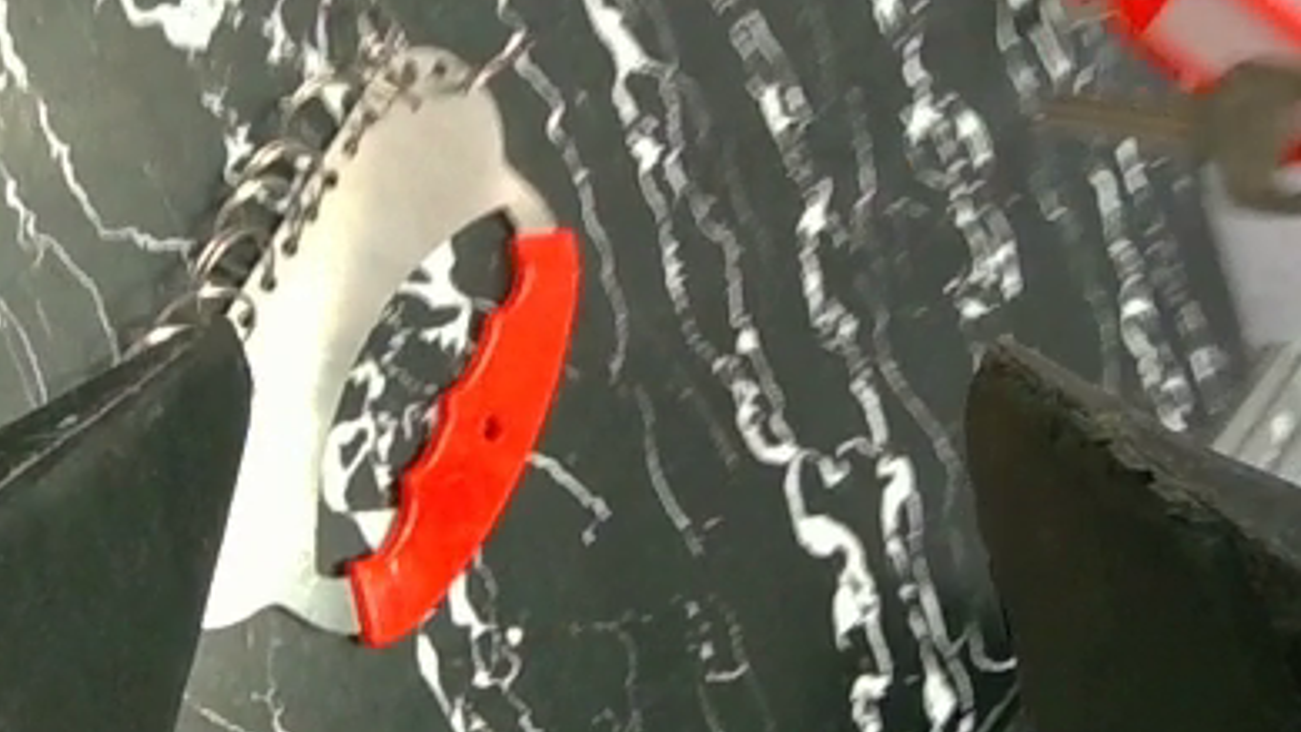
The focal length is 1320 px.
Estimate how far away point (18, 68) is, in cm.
26.4
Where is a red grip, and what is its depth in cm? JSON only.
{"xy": [493, 412], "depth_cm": 32.9}
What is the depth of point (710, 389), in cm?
39.5
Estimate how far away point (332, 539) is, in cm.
29.8
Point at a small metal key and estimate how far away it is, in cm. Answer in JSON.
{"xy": [1252, 111], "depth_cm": 20.5}
